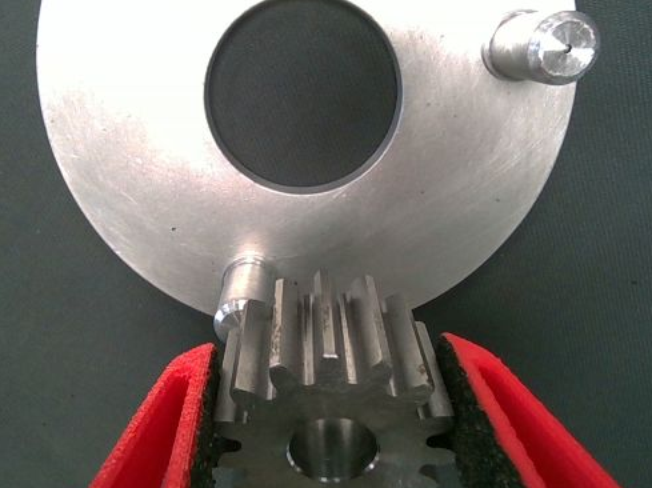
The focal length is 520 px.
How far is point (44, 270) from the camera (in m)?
0.156
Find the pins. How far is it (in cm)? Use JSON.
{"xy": [543, 46], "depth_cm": 9.8}
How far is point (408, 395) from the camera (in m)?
0.079
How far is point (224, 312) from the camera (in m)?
0.127
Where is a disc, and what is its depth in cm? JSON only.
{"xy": [144, 172], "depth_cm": 13.7}
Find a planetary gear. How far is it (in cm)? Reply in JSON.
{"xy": [330, 419], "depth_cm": 8.7}
